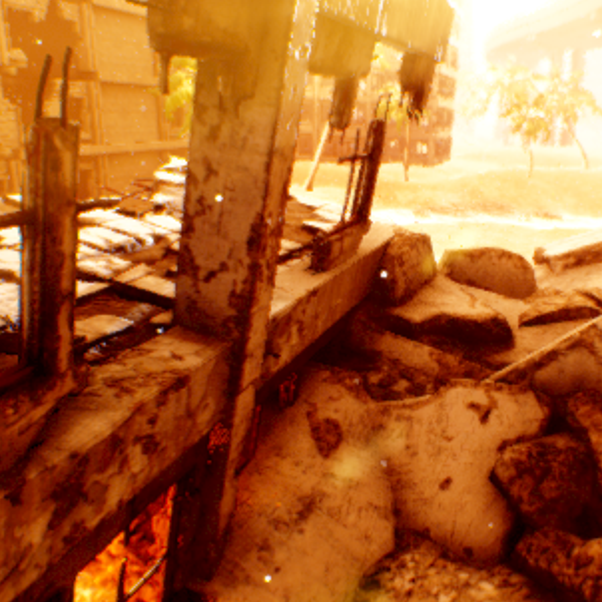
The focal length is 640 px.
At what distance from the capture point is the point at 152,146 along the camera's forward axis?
3512 centimetres

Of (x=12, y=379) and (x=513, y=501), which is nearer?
(x=12, y=379)

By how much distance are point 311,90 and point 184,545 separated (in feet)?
193

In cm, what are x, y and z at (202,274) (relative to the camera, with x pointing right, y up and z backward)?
(-66, 18, -481)

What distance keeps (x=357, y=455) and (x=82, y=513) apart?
11.9 feet

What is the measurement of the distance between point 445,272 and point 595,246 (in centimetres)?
531

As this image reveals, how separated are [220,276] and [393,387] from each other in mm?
3540

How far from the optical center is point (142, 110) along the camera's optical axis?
3479cm

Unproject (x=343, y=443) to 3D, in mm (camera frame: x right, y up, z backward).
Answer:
(499, -1551, -6841)

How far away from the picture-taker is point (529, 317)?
841 centimetres

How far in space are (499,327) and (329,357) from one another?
2.25 meters

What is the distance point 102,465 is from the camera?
3680 mm

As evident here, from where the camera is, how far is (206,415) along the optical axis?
15.6 ft

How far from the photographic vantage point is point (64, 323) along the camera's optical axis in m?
3.26

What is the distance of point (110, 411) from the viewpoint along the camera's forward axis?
147 inches

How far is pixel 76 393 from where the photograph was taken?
3.48 meters

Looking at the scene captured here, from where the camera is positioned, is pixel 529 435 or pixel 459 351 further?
pixel 459 351

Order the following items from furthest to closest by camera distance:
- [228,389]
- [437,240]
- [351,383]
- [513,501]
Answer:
[437,240], [351,383], [513,501], [228,389]

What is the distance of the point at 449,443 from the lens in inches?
253

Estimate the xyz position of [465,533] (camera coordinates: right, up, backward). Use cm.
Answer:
(159, -224, -583)

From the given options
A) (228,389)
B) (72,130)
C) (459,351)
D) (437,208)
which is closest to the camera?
(72,130)

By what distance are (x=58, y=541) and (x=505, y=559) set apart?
387 centimetres

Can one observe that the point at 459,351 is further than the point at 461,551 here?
Yes
